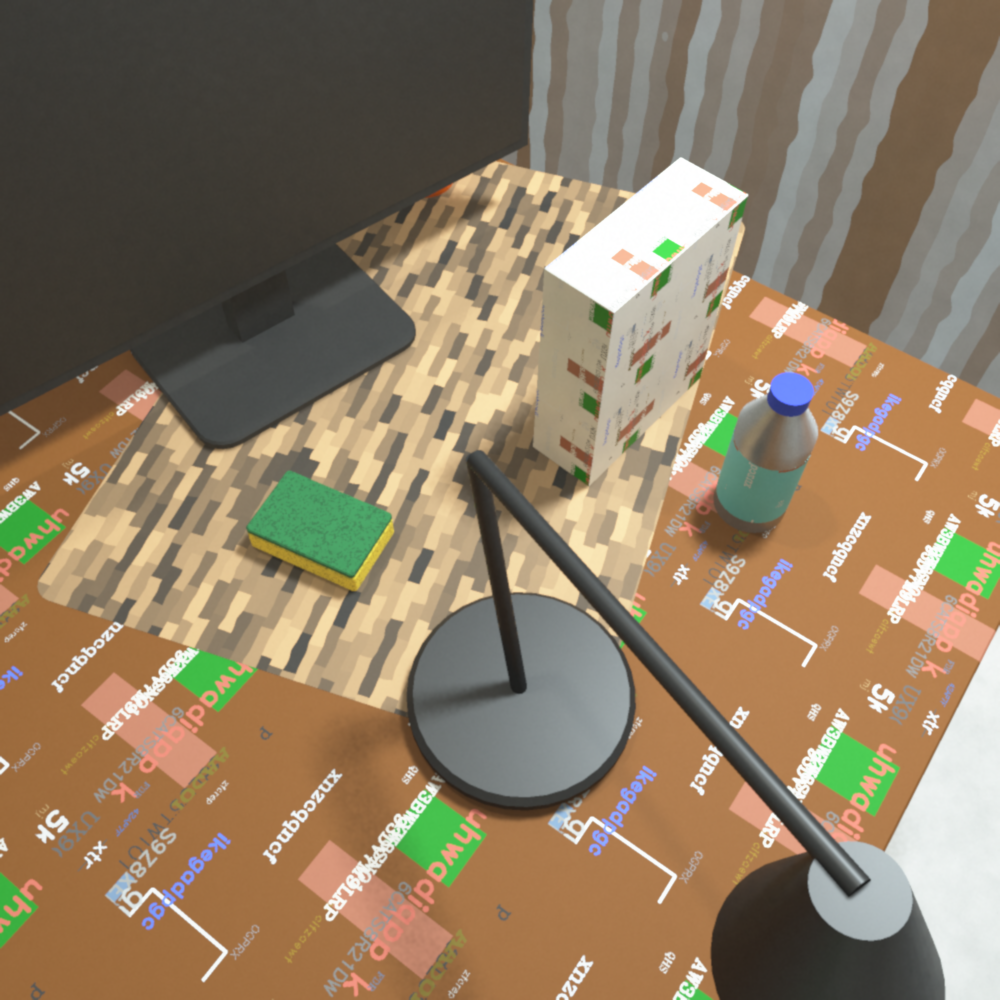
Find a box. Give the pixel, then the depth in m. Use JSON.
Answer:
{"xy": [632, 317], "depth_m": 0.736}

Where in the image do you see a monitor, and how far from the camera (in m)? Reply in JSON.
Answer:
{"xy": [231, 185], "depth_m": 0.807}

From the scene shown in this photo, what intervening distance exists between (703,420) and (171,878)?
0.551 metres

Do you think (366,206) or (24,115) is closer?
(24,115)

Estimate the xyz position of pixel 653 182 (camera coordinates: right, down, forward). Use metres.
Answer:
(0.112, -0.232, 0.776)

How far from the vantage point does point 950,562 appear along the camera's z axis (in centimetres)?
84.1

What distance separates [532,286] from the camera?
3.292 feet

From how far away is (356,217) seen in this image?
3.010ft

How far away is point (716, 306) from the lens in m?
0.862

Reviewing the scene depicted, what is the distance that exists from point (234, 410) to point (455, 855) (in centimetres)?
41.8

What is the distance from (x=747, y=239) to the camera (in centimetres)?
138.5

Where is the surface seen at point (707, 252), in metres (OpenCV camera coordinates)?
(0.152, -0.181, 0.775)

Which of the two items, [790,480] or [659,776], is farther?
[790,480]

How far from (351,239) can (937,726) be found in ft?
2.225

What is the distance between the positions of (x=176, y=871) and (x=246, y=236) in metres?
0.481

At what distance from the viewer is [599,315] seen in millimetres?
718

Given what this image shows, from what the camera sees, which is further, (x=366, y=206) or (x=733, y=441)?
(x=366, y=206)

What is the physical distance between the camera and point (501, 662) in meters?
0.769

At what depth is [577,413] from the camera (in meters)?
0.816
